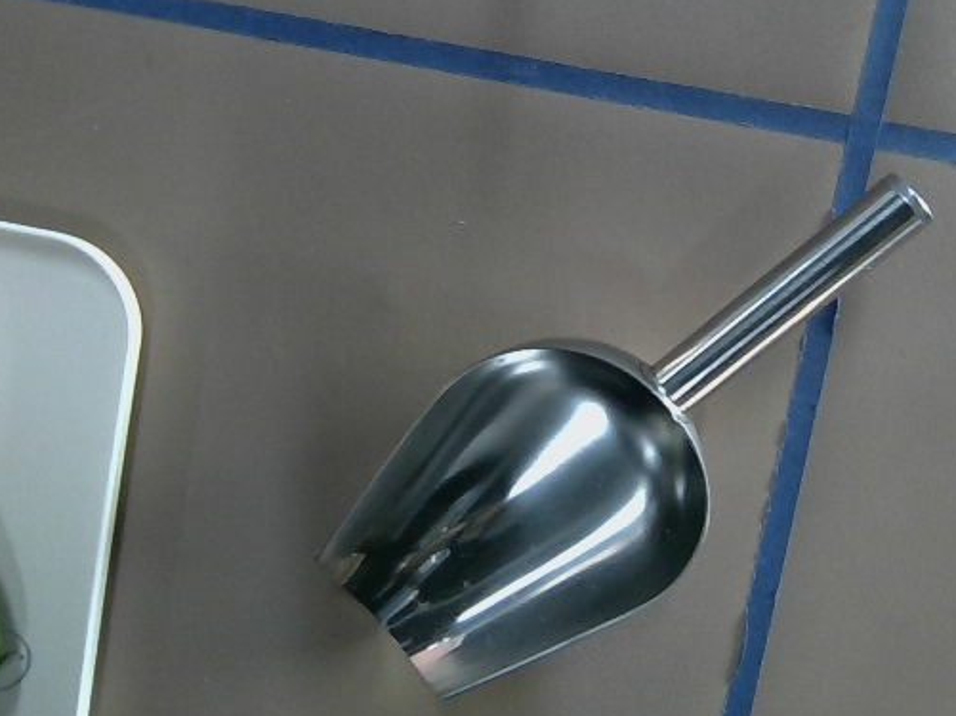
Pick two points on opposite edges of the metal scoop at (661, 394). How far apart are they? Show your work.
Real size ≈ 23.3 cm
Edges: (391, 635), (900, 182)
Apparent size = √((900 − 391)² + (635 − 182)²) = 681 px
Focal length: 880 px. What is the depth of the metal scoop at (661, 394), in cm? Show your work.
Depth = focal length × real size ÷ apparent size = 880 × 23.3 ÷ 681 = 30.1 cm
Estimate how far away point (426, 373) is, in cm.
32.6
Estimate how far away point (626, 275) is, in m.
0.316
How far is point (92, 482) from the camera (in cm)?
33.1
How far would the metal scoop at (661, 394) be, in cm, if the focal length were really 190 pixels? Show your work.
Depth = focal length × real size ÷ apparent size = 190 × 23.3 ÷ 681 = 6.5 cm
